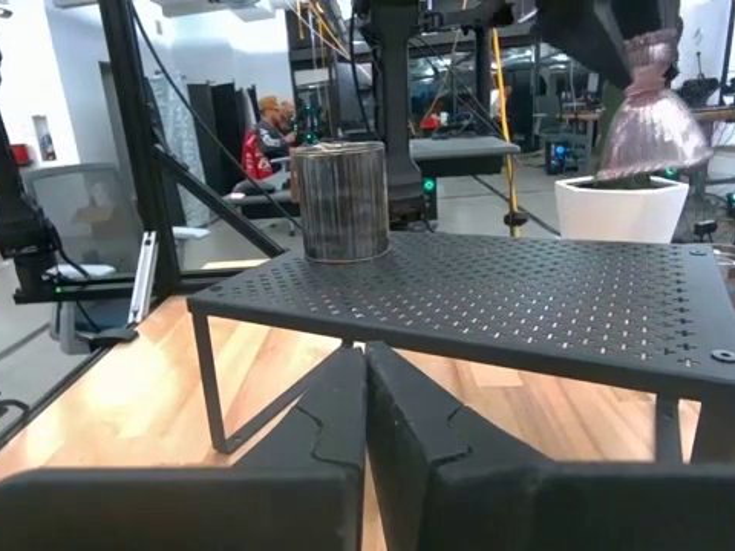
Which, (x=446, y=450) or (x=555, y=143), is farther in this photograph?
(x=555, y=143)

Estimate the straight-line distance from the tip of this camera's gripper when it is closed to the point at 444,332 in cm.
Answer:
16.6

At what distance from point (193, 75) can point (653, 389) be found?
5061mm

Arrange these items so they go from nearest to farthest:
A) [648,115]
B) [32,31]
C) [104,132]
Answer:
[648,115], [32,31], [104,132]

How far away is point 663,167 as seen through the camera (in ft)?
1.16

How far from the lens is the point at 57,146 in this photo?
4.21 m

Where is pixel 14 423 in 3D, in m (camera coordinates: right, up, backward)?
(-0.338, -0.142, -0.441)

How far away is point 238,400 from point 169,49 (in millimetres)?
4926

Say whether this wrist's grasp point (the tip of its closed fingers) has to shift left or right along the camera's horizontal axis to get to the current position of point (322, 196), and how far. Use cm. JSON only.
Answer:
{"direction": "left", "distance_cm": 3.7}

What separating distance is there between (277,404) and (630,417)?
0.975 feet

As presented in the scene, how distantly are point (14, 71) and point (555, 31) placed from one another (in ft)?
16.45

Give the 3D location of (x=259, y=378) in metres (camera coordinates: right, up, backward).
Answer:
(-0.113, -0.108, -0.510)

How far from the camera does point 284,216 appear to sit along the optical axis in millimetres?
1286

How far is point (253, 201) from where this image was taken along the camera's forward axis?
1.26 meters

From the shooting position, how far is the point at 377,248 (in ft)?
1.38

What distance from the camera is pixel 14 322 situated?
300.0 centimetres

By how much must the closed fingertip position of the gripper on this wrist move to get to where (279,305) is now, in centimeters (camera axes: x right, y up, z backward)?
(-5.8, 0.0, -21.5)

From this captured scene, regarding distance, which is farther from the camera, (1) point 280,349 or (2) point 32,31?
(2) point 32,31

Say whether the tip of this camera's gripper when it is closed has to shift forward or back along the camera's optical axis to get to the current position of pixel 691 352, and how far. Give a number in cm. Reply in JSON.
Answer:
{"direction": "forward", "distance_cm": 12.3}

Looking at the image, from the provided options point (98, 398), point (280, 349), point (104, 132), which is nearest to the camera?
point (98, 398)

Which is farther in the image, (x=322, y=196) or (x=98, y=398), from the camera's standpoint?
(x=98, y=398)

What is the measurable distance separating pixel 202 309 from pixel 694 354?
0.932ft

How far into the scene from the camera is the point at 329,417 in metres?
0.07

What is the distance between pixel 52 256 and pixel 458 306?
768mm

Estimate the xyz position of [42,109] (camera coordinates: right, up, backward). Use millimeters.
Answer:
(-2856, 1462, -4084)

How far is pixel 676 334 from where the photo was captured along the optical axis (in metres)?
0.25

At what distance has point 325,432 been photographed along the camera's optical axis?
0.215 ft
